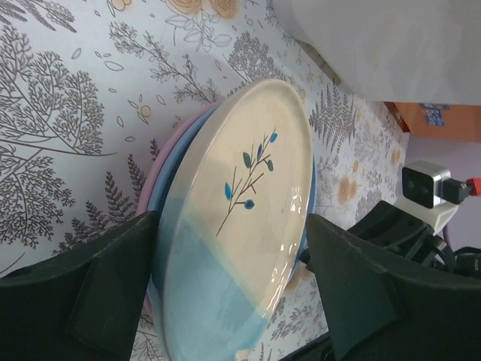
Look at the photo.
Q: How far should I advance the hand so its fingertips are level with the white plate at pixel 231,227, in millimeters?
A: 19 millimeters
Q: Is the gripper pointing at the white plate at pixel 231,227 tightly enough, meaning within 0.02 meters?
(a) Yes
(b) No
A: (b)
